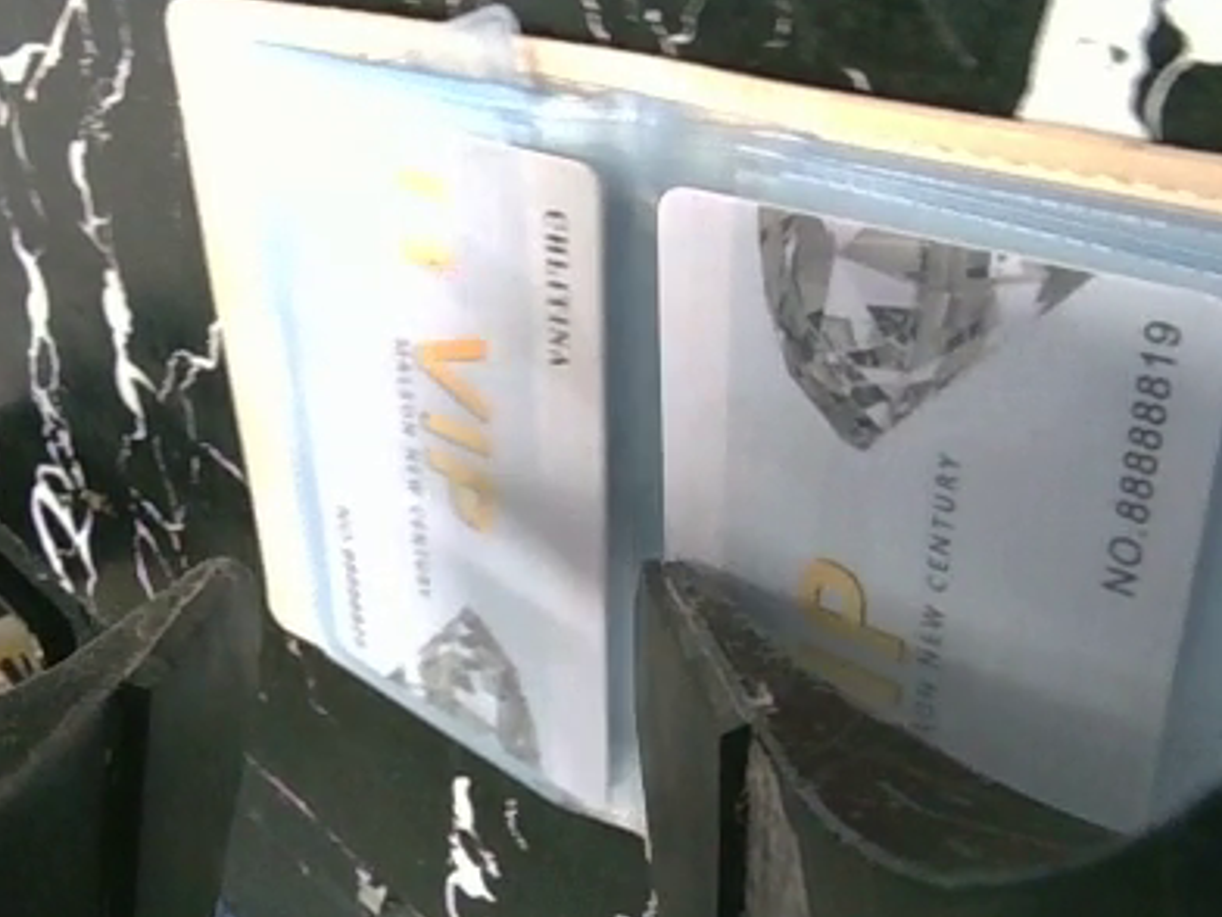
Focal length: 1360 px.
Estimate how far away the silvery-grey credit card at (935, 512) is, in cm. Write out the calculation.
True size ≈ 5.3 cm
Edge pixels: (665, 459), (1197, 565)
Size in the image = √((1197 − 665)² + (565 − 459)²) = 542 px
Depth = focal length × true size / size in the image = 1360 × 5.3 / 542 = 13.3 cm
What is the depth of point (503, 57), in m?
0.149
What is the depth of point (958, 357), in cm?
11.9
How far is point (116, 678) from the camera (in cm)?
10.2
